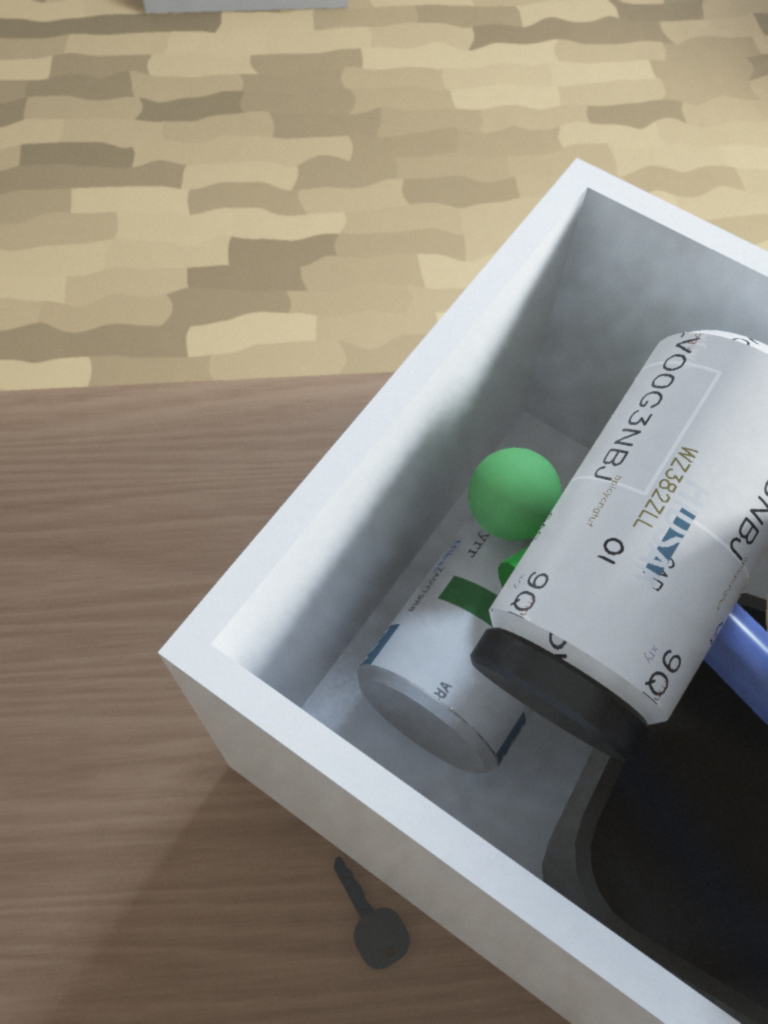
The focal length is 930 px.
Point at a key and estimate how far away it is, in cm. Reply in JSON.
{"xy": [373, 924], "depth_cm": 40.6}
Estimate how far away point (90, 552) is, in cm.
48.6
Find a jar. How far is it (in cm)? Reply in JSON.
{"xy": [642, 548], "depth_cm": 31.0}
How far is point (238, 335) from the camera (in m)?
1.362
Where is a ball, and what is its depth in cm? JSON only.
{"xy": [513, 493], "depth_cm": 38.0}
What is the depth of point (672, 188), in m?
1.510
